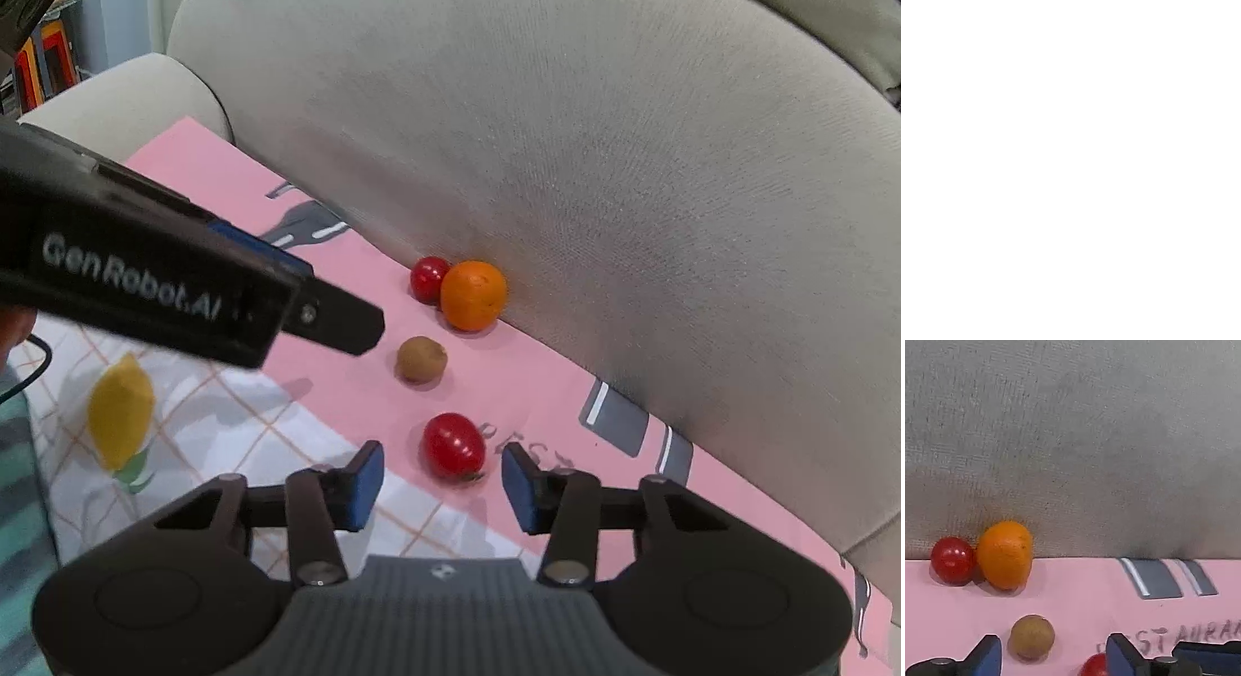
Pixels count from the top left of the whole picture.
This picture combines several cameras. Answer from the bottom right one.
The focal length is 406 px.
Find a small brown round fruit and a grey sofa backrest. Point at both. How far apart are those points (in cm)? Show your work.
Small brown round fruit: at (1031, 637), depth: about 22.6 cm
Grey sofa backrest: at (998, 375), depth: about 21.8 cm
Gap in the image plane: about 15.2 cm
Depth gap = 22.6 - 21.8 = 0.8 cm
Straight-line distance = sqrt(gap in the image plane^2 + depth gap^2) = sqrt(15.2^2 + 0.8^2) = 15.2 cm
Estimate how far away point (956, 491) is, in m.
0.249
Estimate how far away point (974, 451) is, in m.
0.238
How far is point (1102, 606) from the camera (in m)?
0.279
